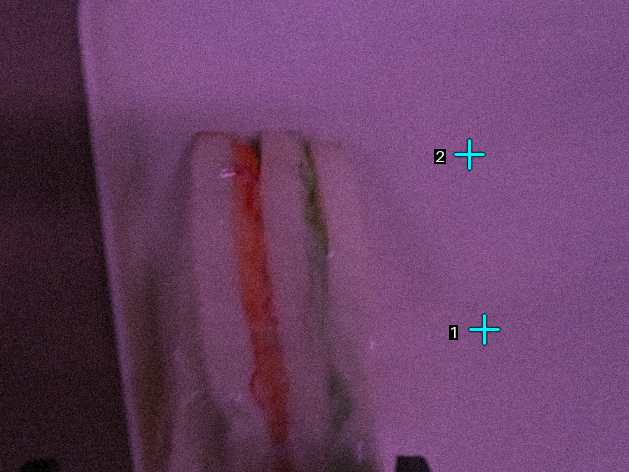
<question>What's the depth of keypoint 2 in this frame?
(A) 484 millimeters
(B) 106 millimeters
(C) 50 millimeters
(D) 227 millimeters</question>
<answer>D</answer>
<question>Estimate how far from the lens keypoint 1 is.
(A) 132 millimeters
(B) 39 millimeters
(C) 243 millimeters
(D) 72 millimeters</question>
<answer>C</answer>
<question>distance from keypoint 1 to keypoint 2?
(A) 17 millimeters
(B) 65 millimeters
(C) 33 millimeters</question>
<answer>B</answer>
